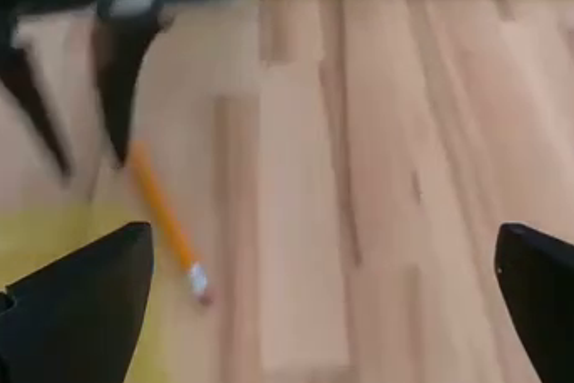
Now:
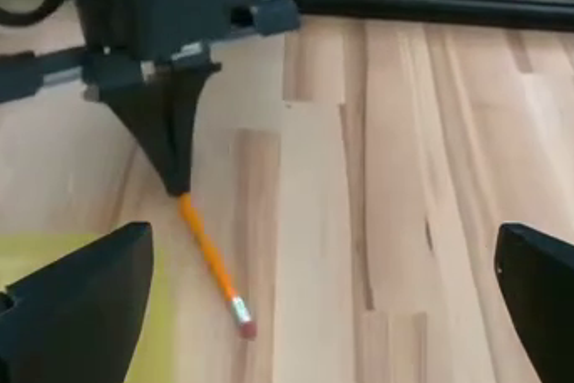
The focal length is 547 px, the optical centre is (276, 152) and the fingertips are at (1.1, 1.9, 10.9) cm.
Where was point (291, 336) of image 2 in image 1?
[279, 298]
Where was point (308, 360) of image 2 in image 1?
[298, 319]
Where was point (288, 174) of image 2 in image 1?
[267, 137]
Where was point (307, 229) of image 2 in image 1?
[289, 191]
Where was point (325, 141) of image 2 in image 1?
[304, 99]
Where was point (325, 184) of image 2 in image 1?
[307, 144]
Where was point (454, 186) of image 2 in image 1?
[440, 137]
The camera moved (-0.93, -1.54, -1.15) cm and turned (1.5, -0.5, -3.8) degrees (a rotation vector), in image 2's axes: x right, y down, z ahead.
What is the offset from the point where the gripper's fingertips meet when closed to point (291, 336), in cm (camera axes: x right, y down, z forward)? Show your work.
Match in image 1: (279, 298)
Lens distortion: small
Corrected for the turn = (279, 298) rotated by (-1.5, 0.5, 3.8) degrees = (274, 313)
Parallax in y = 313 - 336 = -23 px
Pixels from centre = 313 - 152 = 161 px
Depth = (focal length × move down - pixels from centre × move ahead) / parallax = (547 × (-1.54) - 161 × (-1.15)) / (-23) = (-842.38 - (-185.15)) / (-23) = -657.23 / (-23) = 28.6 cm
Right of the camera = (x - centre x) × depth / focal length = (291 - 276) × 28.6 / 547 = 0.8 cm
Down from the camera = (y - centre y) × depth / focal length = (336 - 152) × 28.6 / 547 = 9.6 cm
Offset = (right, down, depth) - fingertips = (0.8, 9.6, 28.6) - (1.1, 1.9, 10.9) = (-0.3, 7.7, 17.7) cm
Would the fingertips close on that exact spot? no
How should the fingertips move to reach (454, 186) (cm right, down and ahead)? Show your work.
Match in image 1: (440, 137)
Lens distortion: small
Corrected for the turn = (440, 137) rotated by (-1.5, 0.5, 3.8) degrees = (445, 162)
Parallax in y = 162 - 186 = -24 px
Pixels from centre = 162 - 152 = 10 px
Depth = (focal length × move down - pixels from centre × move ahead) / parallax = (547 × (-1.54) - 10 × (-1.15)) / (-24) = (-842.38 - (-11.5)) / (-24) = -830.88 / (-24) = 34.6 cm
Right of the camera = (x - centre x) × depth / focal length = (454 - 276) × 34.6 / 547 = 11.3 cm
Down from the camera = (y - centre y) × depth / focal length = (186 - 152) × 34.6 / 547 = 2.2 cm
Offset = (right, down, depth) - fingertips = (11.3, 2.2, 34.6) - (1.1, 1.9, 10.9) = (10.2, 0.3, 23.7) cm
Would the fingertips close on that exact spot? no
